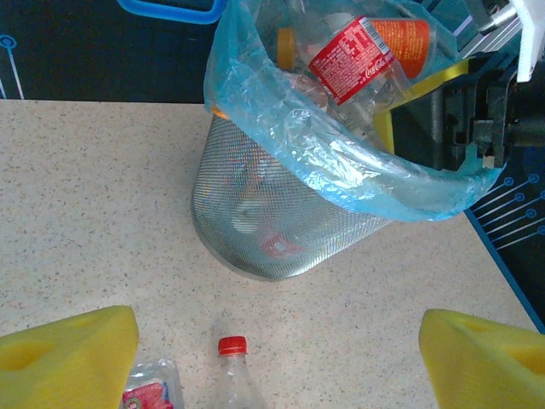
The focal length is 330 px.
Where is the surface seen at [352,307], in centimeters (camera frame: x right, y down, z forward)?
(11.5, 14.9, 47.9)

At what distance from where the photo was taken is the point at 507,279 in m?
0.660

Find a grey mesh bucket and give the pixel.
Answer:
(272, 214)

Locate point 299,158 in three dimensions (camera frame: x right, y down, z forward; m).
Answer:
(0.017, -0.028, 0.209)

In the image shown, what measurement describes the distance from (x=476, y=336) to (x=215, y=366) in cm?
35.3

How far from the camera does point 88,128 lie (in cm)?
45.3

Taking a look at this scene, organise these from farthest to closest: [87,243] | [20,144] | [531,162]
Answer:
[531,162]
[20,144]
[87,243]

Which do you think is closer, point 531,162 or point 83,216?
point 83,216

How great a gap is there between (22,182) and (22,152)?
0.147 ft

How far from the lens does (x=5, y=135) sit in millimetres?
404

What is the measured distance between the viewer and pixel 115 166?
0.442m

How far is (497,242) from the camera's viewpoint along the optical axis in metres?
0.695

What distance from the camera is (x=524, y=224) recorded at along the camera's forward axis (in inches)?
25.58

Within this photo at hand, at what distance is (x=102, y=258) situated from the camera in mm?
379

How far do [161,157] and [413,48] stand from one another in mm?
346

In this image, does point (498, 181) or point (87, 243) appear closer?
point (87, 243)

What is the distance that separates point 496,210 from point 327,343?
1.649ft

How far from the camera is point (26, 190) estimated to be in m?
0.382
